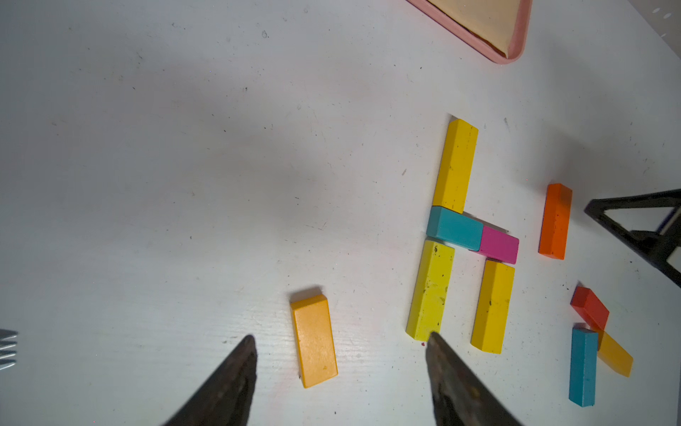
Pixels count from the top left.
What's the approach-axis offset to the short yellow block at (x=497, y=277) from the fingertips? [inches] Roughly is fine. 5 in.
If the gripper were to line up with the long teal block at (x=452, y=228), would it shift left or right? Right.
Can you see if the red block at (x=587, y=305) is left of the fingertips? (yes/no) No.
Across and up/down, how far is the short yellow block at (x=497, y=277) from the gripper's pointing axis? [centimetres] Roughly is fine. Right 17 cm, down 9 cm.
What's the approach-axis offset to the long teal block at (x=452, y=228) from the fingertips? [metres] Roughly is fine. 0.14 m.
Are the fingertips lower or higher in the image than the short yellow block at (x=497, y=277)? Lower.
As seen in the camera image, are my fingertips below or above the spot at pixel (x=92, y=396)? Above.
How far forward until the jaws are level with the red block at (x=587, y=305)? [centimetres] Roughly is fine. 16 cm.
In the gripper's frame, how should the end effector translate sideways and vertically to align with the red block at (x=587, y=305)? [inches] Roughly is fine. Right 13 in, down 6 in.
